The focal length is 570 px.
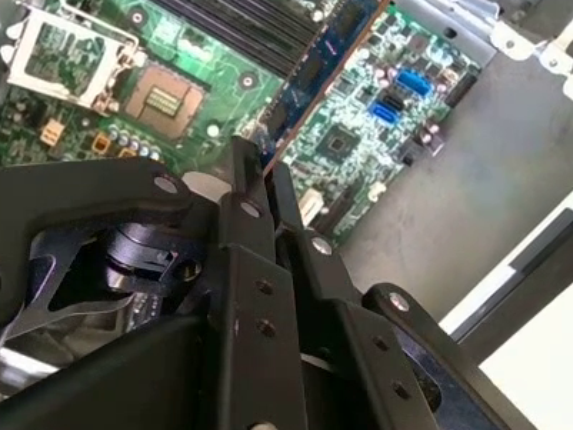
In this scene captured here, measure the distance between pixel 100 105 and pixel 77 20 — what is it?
2.12 inches

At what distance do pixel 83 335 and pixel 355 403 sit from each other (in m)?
0.246

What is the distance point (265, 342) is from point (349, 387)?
16mm

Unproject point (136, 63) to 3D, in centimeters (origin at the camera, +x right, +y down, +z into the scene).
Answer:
(-9.0, -9.1, 32.8)

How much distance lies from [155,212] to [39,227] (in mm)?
29

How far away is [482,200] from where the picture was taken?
30.9 cm

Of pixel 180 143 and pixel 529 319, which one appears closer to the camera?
pixel 529 319

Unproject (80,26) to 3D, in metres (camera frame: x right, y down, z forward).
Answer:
(-0.113, -0.104, 0.298)

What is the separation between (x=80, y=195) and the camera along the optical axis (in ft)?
0.306

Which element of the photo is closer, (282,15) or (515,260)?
(515,260)

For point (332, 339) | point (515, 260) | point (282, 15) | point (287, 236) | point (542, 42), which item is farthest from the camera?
point (282, 15)

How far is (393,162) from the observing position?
38.1cm

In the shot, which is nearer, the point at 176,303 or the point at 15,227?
the point at 15,227

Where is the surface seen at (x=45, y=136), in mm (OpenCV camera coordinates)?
(-151, -49, 339)

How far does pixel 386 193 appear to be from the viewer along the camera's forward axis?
393 millimetres

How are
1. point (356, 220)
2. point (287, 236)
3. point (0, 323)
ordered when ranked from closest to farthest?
point (0, 323)
point (287, 236)
point (356, 220)

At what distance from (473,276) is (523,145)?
0.073m

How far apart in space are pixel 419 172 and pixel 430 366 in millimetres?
274

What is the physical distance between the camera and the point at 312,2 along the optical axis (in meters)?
0.319

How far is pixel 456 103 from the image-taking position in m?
0.359

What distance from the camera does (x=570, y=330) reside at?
0.646m

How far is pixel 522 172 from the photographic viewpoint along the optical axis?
0.958ft

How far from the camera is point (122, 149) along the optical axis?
1.174 feet
